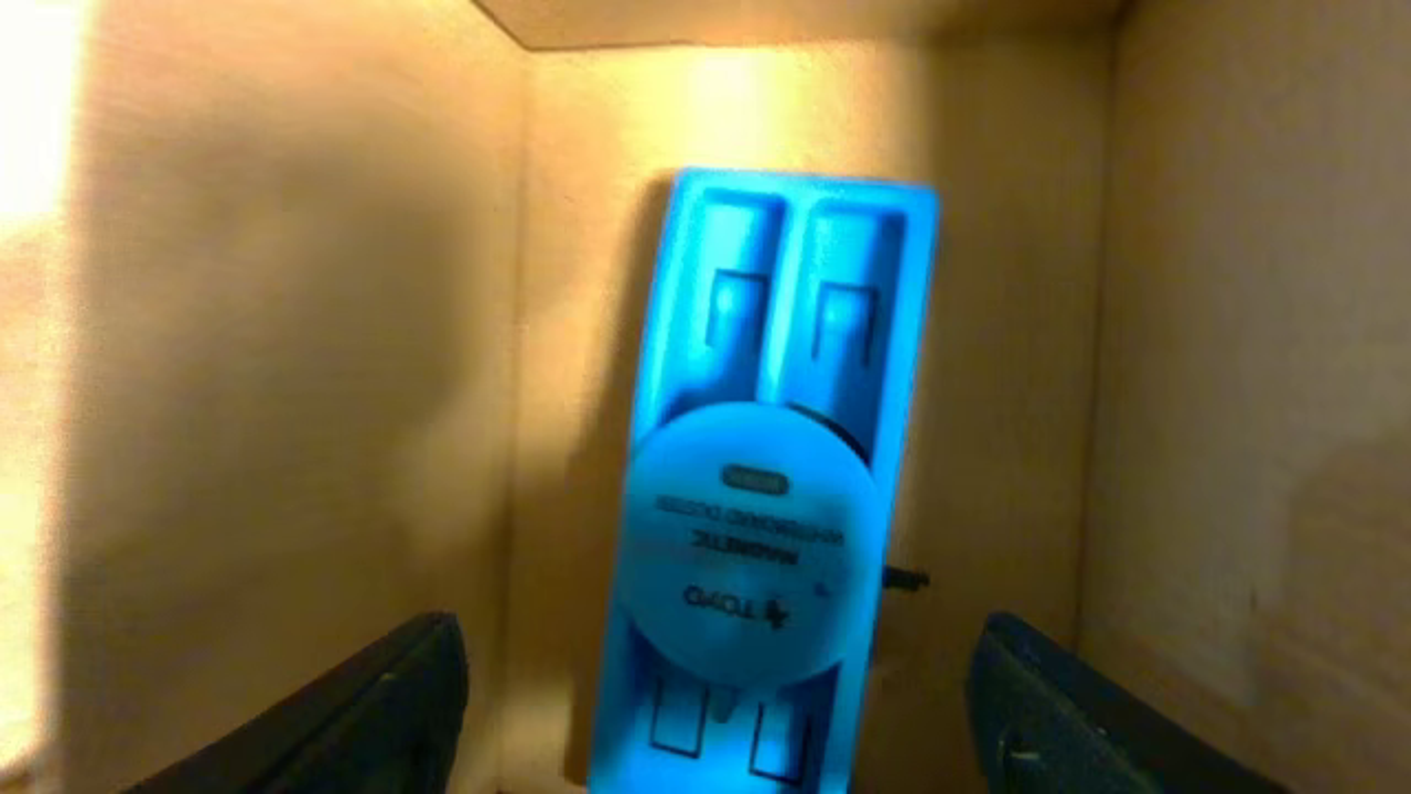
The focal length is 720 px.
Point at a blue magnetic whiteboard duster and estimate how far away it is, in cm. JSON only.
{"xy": [785, 312], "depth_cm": 13.8}
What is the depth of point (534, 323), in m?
0.17
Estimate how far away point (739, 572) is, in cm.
13.2
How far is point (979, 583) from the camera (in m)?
0.15
